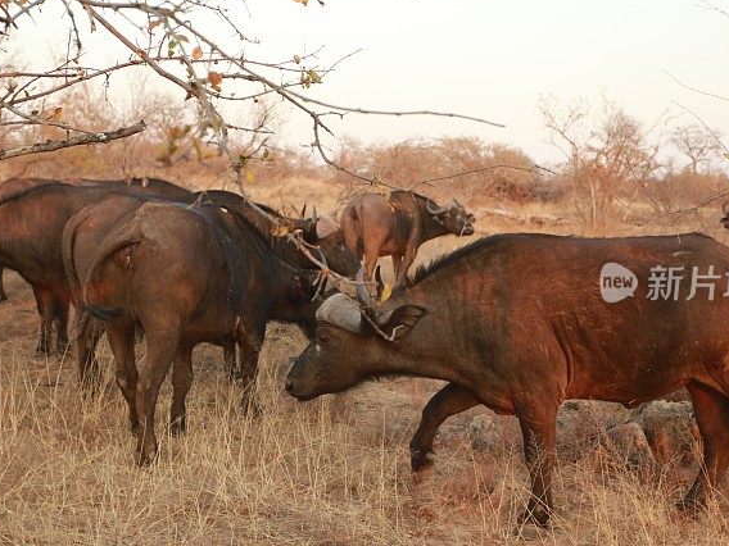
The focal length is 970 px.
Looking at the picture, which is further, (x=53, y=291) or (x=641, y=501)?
(x=53, y=291)

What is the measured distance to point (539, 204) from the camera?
3330 centimetres

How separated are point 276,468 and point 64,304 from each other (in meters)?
4.61

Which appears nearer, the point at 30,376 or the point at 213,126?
the point at 213,126

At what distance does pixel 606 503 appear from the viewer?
5128 millimetres

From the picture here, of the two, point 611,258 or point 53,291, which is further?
point 53,291

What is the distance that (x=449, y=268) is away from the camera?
220 inches

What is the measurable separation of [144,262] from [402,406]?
263cm

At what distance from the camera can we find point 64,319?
966 centimetres

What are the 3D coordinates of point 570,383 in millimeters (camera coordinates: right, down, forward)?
(1148, 619, 5369)

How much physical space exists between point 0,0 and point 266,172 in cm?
2579

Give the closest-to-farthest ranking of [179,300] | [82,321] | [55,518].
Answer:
1. [55,518]
2. [179,300]
3. [82,321]

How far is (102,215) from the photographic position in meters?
7.15

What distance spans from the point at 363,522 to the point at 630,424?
83.8 inches

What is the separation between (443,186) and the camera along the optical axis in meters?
27.8

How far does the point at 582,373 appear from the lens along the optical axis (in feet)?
17.5

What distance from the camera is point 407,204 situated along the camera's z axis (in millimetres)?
15805

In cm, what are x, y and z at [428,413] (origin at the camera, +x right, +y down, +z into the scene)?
(38, 84, 578)

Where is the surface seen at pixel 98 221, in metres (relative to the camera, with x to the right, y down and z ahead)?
(-1.96, -0.38, 7.13)

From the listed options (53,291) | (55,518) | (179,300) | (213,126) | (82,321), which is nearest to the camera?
(213,126)

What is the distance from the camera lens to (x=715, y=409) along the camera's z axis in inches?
212

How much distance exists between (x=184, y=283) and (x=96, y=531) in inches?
75.7

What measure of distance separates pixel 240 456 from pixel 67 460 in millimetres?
983
